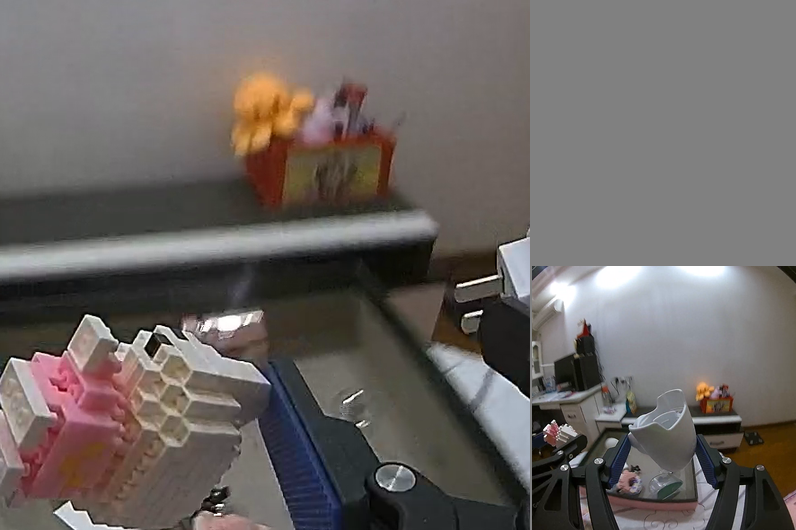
Compared to the spot at (329, 287), how much farther from the lens is the spot at (222, 239)? No need to be exact. Spell it out.
=> seventy-four centimetres
Compared to the spot at (310, 466), how much farther from the lens is the spot at (274, 18)? No need to be exact. Spell it out.
=> one hundred fourteen centimetres
Compared to the spot at (380, 138), how much farther from the lens is the spot at (503, 112)? No need to be exact. Spell it out.
=> thirty-four centimetres
How far from the camera would you say the spot at (403, 90) is? No need to be exact. Spell it out.
=> one hundred forty-three centimetres
How far would I have to move to get from the spot at (310, 466) to the spot at (380, 138) in a straight line? No need to be exact. Spell it out.
=> one hundred twenty-four centimetres
Quick check: how far is the spot at (274, 18) from the spot at (222, 239)? No need to be exact. Spell it out.
=> fifty-five centimetres
